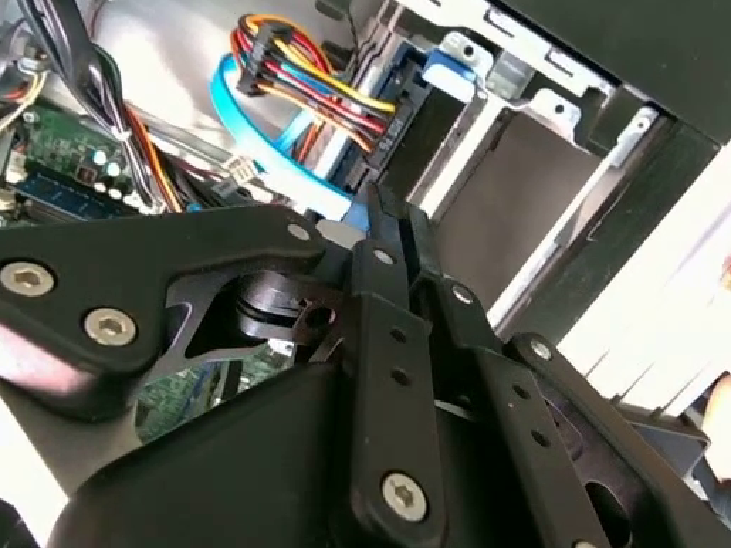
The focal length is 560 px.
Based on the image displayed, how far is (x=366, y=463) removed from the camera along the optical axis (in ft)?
0.217

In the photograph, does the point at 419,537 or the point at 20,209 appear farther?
the point at 20,209

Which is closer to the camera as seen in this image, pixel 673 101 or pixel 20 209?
pixel 673 101

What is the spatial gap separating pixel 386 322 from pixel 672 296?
38.0 cm

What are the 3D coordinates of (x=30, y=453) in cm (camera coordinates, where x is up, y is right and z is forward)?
(-2.1, -3.9, 6.4)

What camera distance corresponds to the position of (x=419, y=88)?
18.3 centimetres

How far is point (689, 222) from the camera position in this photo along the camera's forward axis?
0.382 meters

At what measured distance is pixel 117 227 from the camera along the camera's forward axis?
8.7 centimetres

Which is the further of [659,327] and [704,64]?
[659,327]

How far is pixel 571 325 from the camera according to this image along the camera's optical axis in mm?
202

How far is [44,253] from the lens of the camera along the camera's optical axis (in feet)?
0.246

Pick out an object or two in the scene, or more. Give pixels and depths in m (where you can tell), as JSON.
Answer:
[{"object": "blue data cable", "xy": [261, 141]}, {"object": "multicoloured power plug", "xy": [307, 64], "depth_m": 0.177}]

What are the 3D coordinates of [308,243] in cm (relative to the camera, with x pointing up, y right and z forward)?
(0.6, -1.2, 11.5)

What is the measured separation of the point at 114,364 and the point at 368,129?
13.3 centimetres

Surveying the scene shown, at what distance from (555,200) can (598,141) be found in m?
0.055

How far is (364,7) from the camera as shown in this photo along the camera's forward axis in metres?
0.306

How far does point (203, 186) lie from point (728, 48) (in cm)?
22.7

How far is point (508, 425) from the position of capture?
3.36 inches
